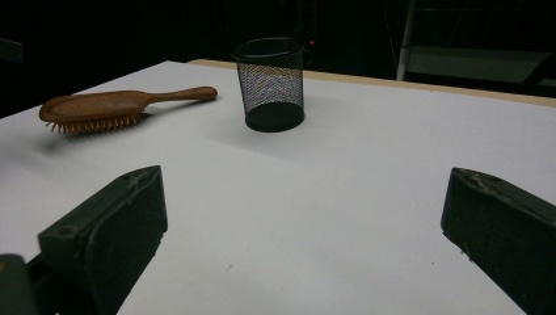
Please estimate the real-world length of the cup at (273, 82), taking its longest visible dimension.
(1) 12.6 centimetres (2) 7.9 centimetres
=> 1
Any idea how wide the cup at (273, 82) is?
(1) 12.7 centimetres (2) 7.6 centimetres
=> 2
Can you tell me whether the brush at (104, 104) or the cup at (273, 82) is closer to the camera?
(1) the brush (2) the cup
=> 2
